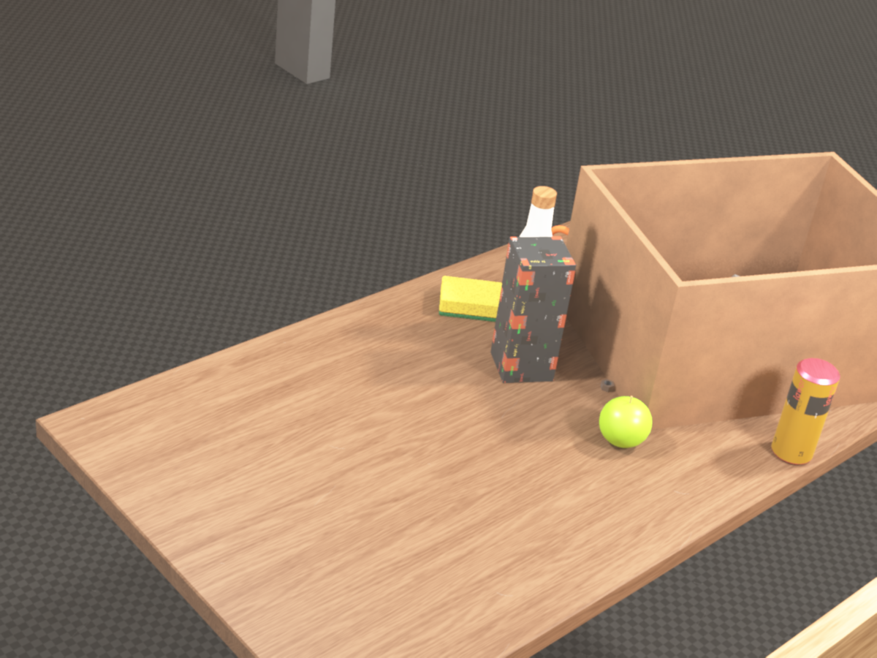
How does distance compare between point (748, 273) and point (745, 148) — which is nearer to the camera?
point (748, 273)

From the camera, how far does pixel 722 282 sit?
1.680 m

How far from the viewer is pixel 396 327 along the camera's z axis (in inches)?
75.28

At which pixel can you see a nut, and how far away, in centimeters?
[607,385], 184.2 centimeters

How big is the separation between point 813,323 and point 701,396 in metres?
0.168

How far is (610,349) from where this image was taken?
6.079ft

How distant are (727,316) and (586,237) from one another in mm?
260

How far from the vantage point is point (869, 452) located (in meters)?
3.261

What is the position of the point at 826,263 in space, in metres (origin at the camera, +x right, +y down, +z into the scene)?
(0.567, -0.096, 2.039)

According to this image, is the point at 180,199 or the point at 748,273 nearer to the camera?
the point at 748,273

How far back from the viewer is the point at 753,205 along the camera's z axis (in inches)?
79.25

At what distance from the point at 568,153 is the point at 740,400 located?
2.629 m

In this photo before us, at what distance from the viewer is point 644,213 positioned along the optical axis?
77.09 inches

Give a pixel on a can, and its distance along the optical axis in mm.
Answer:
[805,411], 1711 mm

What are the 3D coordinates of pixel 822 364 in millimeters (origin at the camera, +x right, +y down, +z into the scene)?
(472, 44, 1714)

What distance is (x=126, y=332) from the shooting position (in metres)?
3.321

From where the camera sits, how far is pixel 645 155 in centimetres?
440.8

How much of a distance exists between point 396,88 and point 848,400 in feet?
9.696

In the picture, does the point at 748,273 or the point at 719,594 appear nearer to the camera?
the point at 748,273
